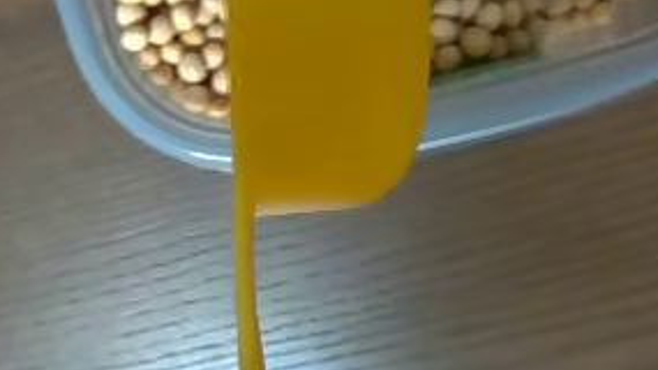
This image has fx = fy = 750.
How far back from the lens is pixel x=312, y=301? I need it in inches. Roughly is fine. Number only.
10

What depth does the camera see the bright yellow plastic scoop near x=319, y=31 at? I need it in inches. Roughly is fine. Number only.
4

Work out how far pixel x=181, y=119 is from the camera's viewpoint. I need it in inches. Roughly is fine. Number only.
7

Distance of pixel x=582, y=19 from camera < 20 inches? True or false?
True.

